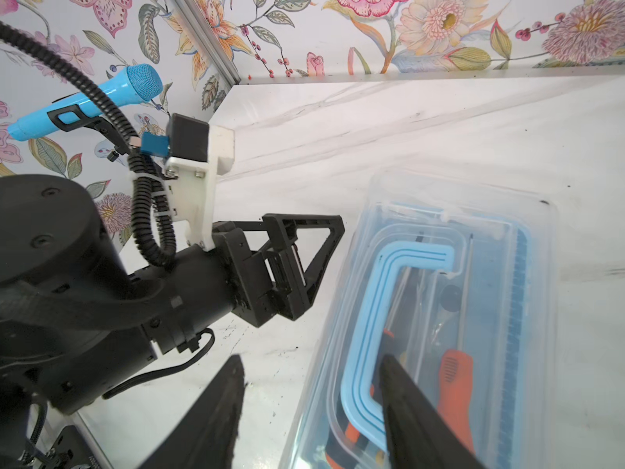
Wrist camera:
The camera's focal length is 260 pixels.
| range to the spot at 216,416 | 7.1 centimeters |
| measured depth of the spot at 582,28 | 35.1 centimeters |
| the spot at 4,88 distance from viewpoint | 40.7 centimeters |
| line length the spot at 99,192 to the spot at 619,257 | 82.3 centimeters |
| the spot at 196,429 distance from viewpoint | 6.4 centimeters |
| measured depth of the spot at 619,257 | 26.7 centimeters |
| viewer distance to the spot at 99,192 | 55.4 centimeters |
